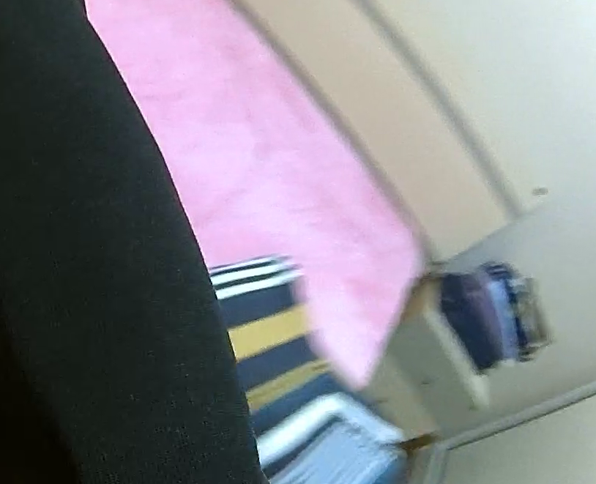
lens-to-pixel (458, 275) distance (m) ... 1.90
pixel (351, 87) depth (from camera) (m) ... 1.83
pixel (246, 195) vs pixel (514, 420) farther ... pixel (514, 420)
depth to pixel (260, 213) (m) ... 1.18
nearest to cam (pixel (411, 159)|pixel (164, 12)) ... pixel (164, 12)
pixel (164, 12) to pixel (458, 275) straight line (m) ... 1.30
